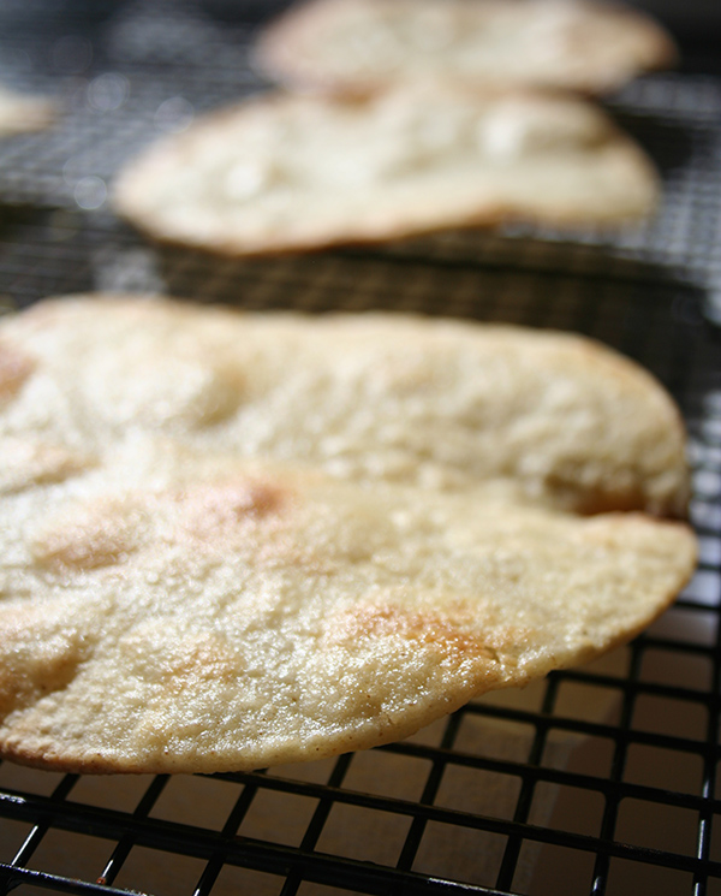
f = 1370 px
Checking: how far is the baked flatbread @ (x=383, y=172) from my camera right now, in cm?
36.1 centimeters

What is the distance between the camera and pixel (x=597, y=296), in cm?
35.4 centimeters

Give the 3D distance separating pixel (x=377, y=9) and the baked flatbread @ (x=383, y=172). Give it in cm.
13.9 centimeters

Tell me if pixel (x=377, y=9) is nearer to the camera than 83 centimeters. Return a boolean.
true

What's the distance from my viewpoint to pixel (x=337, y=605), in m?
0.227 meters

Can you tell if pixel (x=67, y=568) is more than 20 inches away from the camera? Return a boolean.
false

